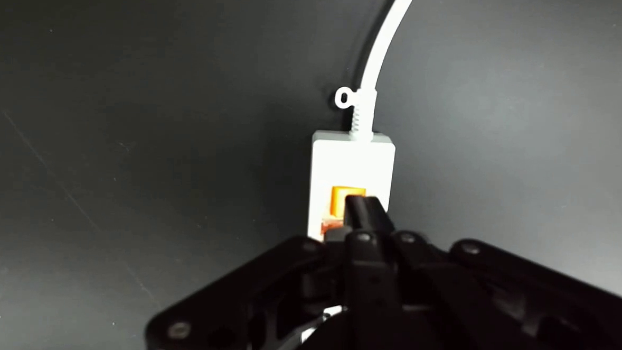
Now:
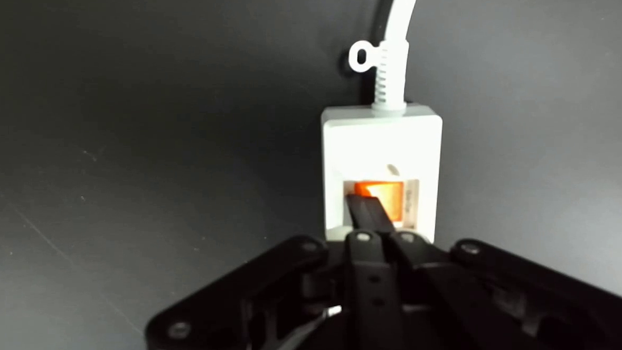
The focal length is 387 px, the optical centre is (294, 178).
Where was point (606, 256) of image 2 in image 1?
hidden
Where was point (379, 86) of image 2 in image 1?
[355, 120]
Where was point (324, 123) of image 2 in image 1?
[314, 142]
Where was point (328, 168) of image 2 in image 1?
[314, 174]
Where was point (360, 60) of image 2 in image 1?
[343, 100]
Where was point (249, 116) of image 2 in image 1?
[259, 133]
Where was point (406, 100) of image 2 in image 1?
[373, 131]
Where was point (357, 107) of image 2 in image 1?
[339, 132]
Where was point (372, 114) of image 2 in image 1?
[349, 138]
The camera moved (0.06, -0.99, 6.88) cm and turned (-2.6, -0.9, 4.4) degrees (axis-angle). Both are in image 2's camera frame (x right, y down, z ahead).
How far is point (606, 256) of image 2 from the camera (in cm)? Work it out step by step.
Match in image 1: hidden, so can't triangulate
Depth by eye ≈ 21.6 cm
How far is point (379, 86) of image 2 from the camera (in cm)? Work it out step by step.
Match in image 1: (355, 120)
Lens distortion: small
With the camera's turn undone = (355, 120) rotated by (2.6, 0.9, -4.4) degrees = (356, 97)
Parallax in x = 356 - 379 = -23 px
Pixels from centre = 356 - 294 = 62 px
Depth = (focal length · move right - pixels from centre · move ahead) / parallax = (387 · 0.06 - 62 · 6.88) / (-23) = (23.22 - 426.56) / (-23) = -403.34 / (-23) = 17.5 cm
